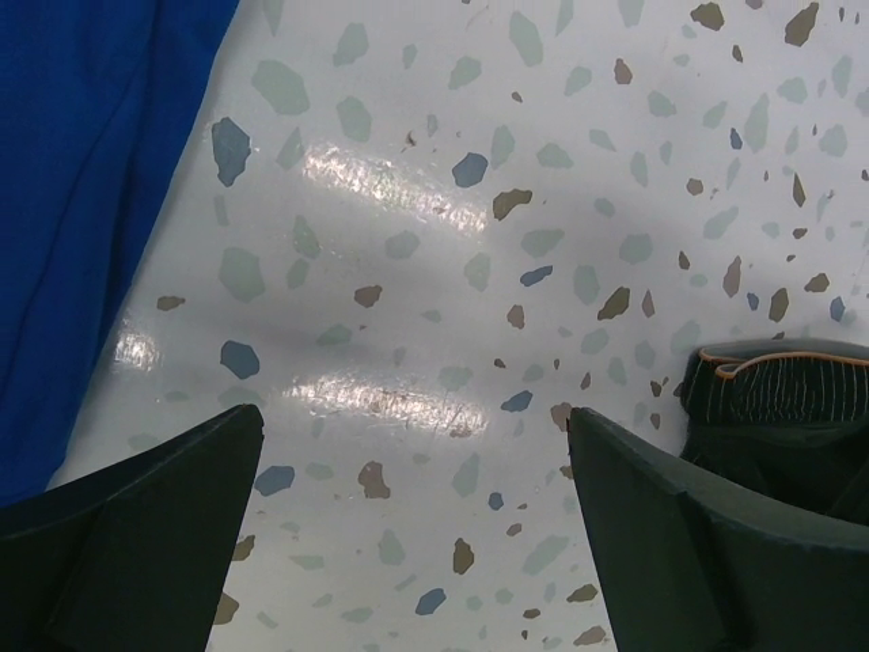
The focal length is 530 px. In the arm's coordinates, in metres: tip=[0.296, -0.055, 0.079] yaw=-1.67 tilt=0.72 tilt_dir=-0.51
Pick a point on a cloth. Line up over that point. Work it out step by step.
Cloth: pixel (103, 78)
Spot straight below the gripper: (363, 360)
Error right in the image: about -0.074 m
Error up in the image: about 0.092 m
Image right, in the arm's axes = (cos(yaw), sin(yaw)) = (cos(-1.67), sin(-1.67)) = (-0.099, -0.995)
Image up, in the arm's axes = (-sin(yaw), cos(yaw)) = (0.995, -0.099)
Move = error right * image right + error up * image up = -0.074 * (-0.099, -0.995) + 0.092 * (0.995, -0.099) = (0.099, 0.065) m
New position = tip + move = (0.296, -0.055) + (0.099, 0.065) = (0.395, 0.010) m
Distance to move = sqrt(0.099^2 + 0.065^2) = 0.118 m
Lined up to begin with (within 0.02 m)? 0.118 >= 0.02, so no
